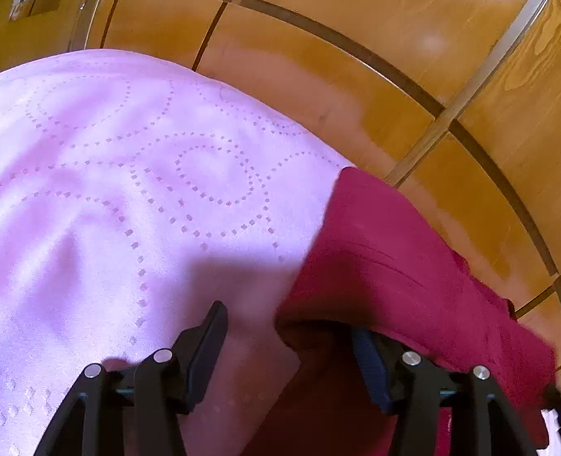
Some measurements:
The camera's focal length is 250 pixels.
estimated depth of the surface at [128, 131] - 0.17 m
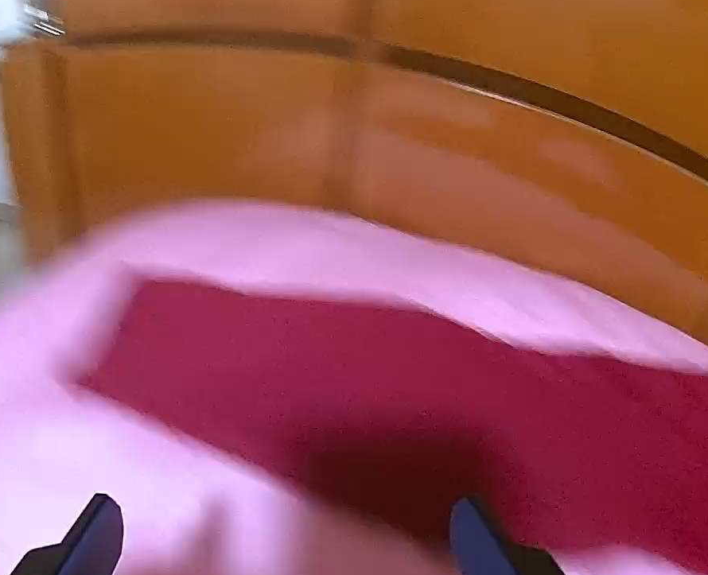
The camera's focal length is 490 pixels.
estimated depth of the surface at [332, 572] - 0.14 m
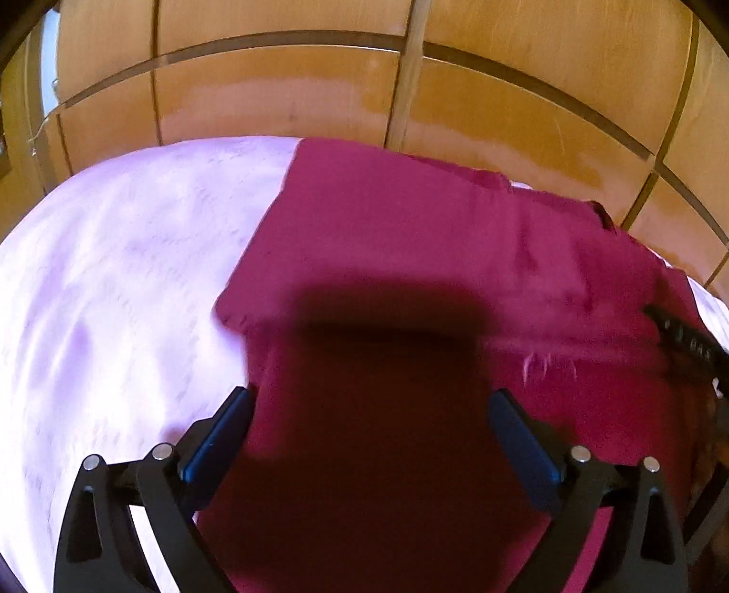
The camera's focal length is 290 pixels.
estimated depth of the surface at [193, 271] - 0.16 m
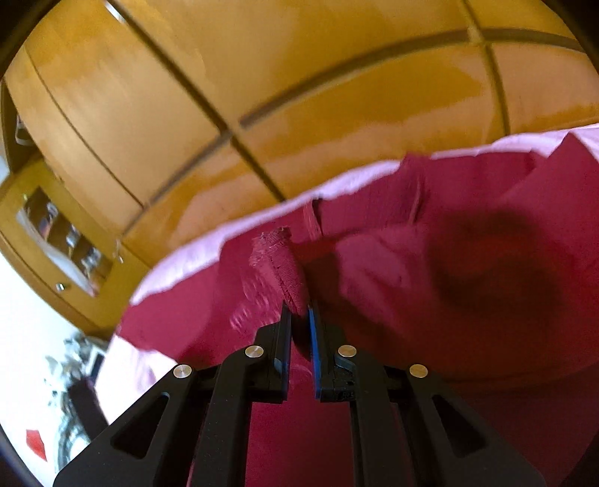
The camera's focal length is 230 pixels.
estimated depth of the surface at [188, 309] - 0.30 m
